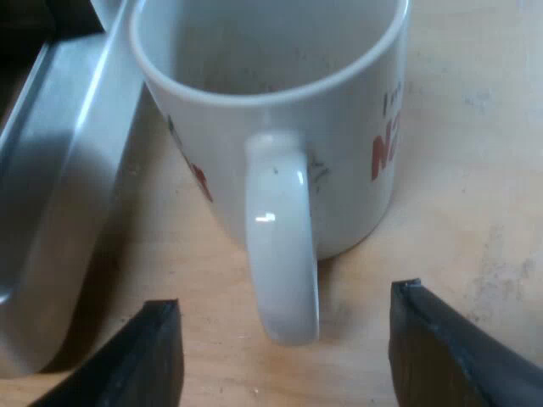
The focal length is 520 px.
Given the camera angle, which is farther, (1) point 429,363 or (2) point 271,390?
(2) point 271,390

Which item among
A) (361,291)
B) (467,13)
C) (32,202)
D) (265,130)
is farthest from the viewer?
(467,13)

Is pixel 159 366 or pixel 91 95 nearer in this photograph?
pixel 159 366

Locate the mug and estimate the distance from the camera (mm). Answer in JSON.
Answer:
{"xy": [280, 127], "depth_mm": 138}

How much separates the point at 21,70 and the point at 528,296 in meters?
0.214

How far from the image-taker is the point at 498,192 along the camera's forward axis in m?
0.216

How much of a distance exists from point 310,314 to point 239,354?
0.184 ft

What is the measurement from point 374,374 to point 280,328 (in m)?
0.053

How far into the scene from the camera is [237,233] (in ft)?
0.665

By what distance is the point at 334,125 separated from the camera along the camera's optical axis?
143 mm

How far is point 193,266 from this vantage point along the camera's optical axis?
8.45 inches

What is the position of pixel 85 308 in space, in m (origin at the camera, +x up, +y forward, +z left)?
(-0.039, 0.211, 0.078)

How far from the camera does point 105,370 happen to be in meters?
0.086

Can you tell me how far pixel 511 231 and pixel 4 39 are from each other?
0.222 meters

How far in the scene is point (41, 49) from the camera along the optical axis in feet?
0.706

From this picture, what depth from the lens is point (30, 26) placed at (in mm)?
219

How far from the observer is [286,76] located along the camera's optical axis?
21.2 cm

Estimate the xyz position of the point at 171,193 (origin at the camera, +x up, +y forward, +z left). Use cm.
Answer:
(0.9, 23.7, 4.9)
